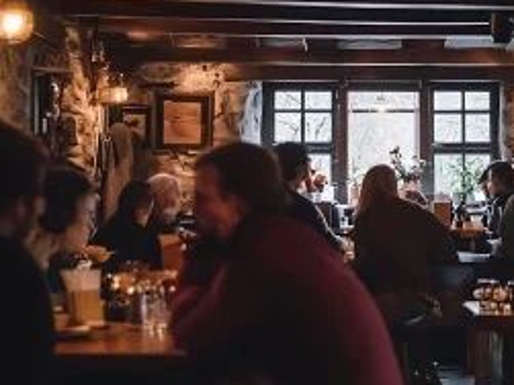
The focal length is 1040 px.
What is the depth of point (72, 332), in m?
3.211
